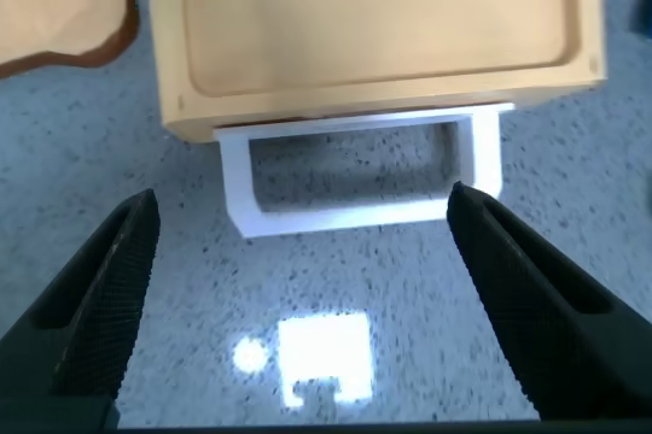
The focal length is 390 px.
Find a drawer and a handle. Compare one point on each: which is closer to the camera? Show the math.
Drawer: pixel (268, 60), depth: about 16.8 cm
Handle: pixel (477, 118), depth: about 20.0 cm
Compare the depths: 16.8 < 20.0
Answer: drawer
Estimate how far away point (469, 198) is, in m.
0.106
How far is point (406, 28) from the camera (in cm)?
17.0
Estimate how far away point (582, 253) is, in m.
0.252
